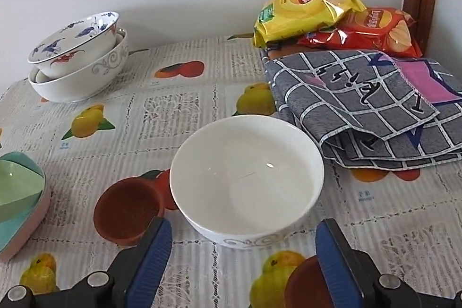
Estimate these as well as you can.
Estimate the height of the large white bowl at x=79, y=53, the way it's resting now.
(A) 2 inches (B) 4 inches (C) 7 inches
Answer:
(B) 4 inches
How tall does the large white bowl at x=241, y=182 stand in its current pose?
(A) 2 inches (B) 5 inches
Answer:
(A) 2 inches
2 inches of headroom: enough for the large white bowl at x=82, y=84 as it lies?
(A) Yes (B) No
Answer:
(B) No
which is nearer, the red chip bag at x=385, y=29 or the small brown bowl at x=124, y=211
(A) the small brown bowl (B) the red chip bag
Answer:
(A) the small brown bowl
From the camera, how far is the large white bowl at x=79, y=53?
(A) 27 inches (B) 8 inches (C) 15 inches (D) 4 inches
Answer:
(C) 15 inches
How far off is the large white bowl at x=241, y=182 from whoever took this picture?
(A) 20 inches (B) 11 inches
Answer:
(B) 11 inches
